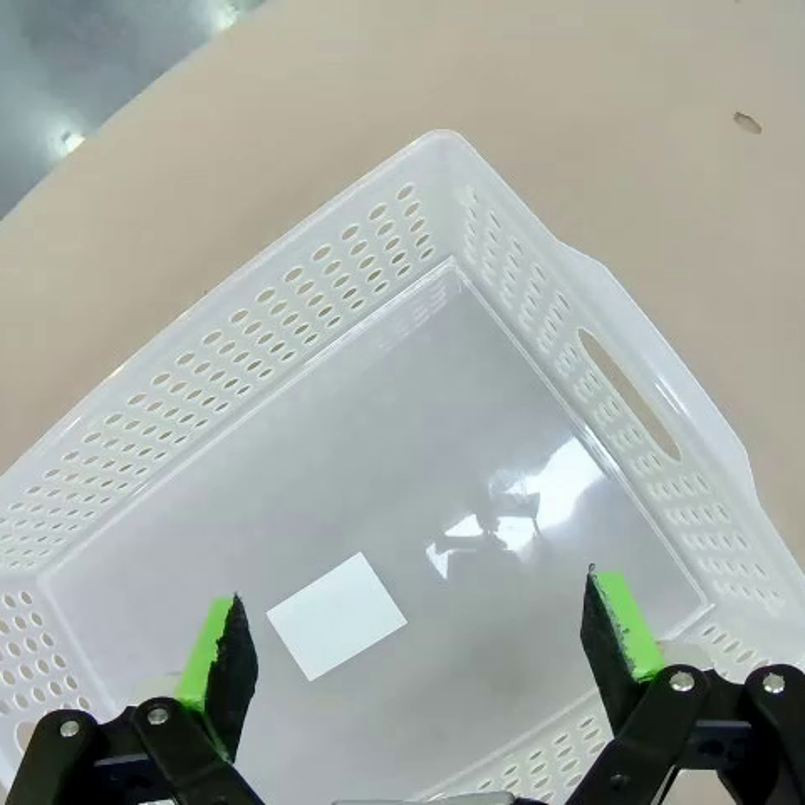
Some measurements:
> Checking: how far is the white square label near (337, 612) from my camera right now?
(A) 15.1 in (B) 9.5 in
B
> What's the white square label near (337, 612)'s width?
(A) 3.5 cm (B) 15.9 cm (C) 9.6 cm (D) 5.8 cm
A
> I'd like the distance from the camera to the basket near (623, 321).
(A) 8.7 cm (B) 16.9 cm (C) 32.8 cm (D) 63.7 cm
B
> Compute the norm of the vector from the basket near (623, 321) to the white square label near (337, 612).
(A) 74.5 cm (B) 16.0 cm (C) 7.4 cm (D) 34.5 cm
B
